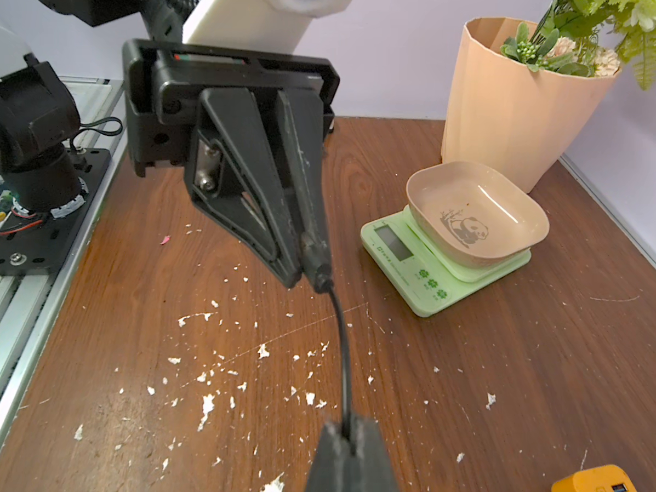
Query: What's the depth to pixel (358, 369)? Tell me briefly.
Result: Roughly 350 mm.
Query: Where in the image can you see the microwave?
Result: I can't spot any microwave.
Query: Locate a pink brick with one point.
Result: The camera can't see the pink brick from here.
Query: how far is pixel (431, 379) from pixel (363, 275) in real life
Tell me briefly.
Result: Just about 128 mm.
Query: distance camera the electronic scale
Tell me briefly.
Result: Estimated at 402 mm.
